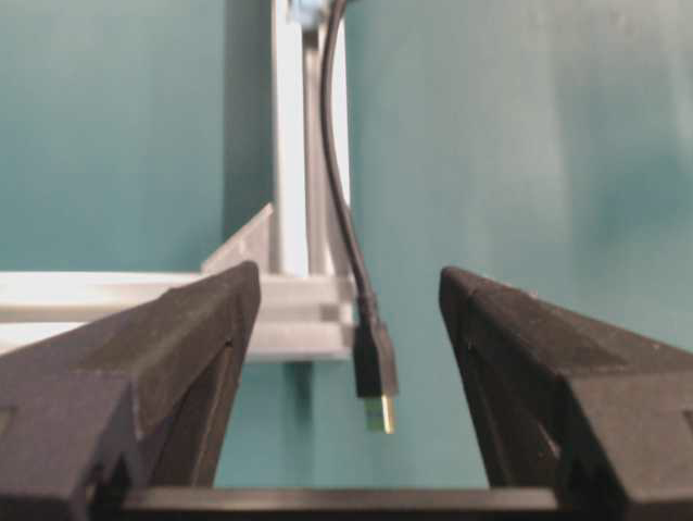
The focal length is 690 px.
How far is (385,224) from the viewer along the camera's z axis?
1.038ft

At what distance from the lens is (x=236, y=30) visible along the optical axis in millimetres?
325

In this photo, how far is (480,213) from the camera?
0.326 m

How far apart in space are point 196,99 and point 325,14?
0.070 metres

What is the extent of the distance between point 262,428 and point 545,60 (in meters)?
0.229

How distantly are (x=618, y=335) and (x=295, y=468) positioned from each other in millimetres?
209

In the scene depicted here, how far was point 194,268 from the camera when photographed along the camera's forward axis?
29.7cm

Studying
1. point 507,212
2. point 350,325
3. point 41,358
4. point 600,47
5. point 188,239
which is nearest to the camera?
point 41,358

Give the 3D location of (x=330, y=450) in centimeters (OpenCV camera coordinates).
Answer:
(-0.7, 7.9, 28.7)

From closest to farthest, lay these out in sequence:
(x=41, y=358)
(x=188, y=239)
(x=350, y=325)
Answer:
(x=41, y=358), (x=350, y=325), (x=188, y=239)

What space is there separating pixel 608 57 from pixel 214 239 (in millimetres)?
224

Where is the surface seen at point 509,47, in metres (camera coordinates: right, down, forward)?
(0.083, -0.108, 0.351)

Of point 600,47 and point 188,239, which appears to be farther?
point 600,47

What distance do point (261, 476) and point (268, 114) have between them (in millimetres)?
160

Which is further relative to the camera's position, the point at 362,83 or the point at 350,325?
the point at 362,83

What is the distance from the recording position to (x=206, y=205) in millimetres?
304

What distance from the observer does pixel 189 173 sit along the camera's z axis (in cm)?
30.6

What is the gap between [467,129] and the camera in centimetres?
33.6

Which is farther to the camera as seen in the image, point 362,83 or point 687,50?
point 687,50

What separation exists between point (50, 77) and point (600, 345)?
0.284 meters

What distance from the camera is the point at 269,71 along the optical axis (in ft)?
1.062

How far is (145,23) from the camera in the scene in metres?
0.318

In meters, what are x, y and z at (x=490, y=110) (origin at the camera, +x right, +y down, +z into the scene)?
(0.071, -0.074, 0.340)
